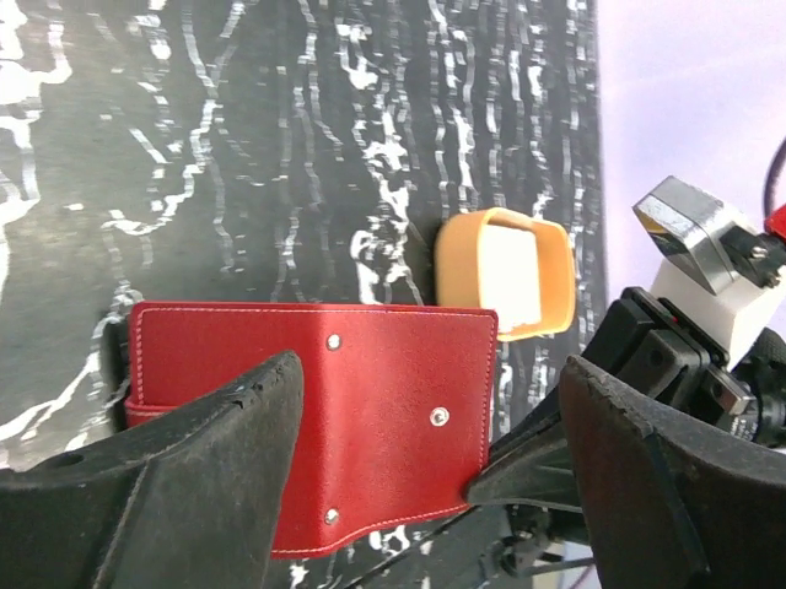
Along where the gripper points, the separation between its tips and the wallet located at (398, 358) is 5 cm.
